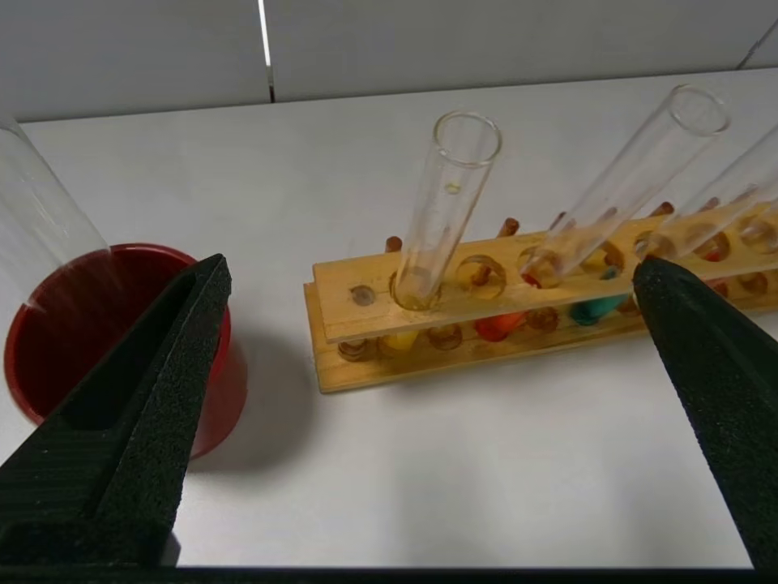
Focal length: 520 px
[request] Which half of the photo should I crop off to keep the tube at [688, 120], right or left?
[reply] left
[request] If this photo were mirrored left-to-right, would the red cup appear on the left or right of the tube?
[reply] right
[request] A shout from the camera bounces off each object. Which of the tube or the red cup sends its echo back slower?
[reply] the red cup
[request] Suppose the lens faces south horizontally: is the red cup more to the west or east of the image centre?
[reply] east
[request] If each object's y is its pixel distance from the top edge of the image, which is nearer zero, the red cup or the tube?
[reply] the tube
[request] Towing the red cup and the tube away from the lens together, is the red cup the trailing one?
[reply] no
